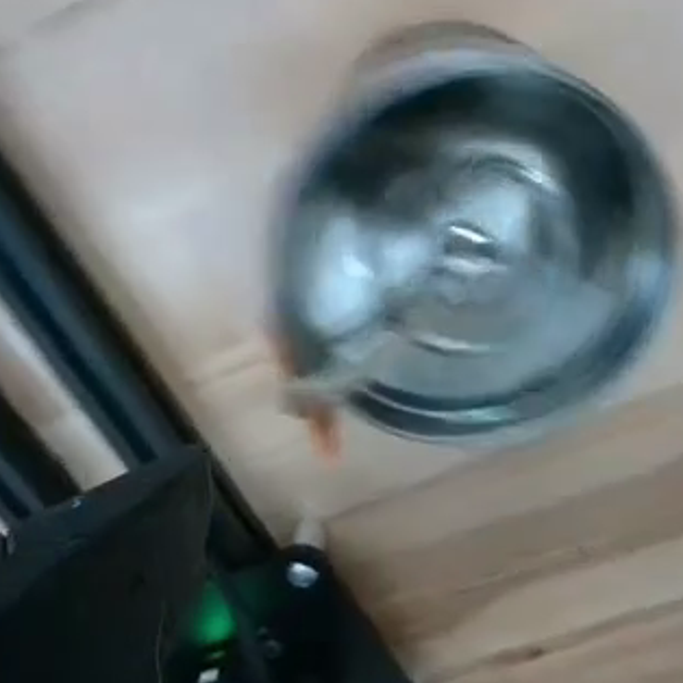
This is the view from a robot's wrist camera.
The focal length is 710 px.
The distance between the lens and the squat silvery cup-like holder @ [466, 222] is 128 millimetres.
The squat silvery cup-like holder @ [466, 222] has a width of 73 millimetres.
